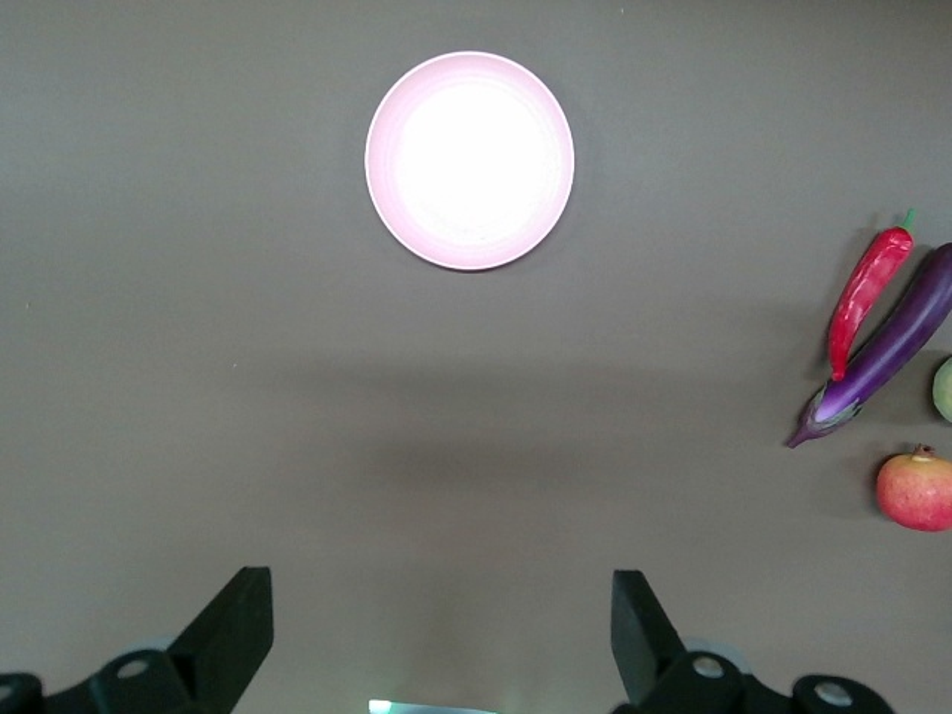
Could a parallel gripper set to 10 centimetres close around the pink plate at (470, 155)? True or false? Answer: false
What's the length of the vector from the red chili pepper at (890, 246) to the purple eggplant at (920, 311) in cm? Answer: 7.1 centimetres
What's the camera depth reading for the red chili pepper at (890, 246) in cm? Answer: 55.4 centimetres
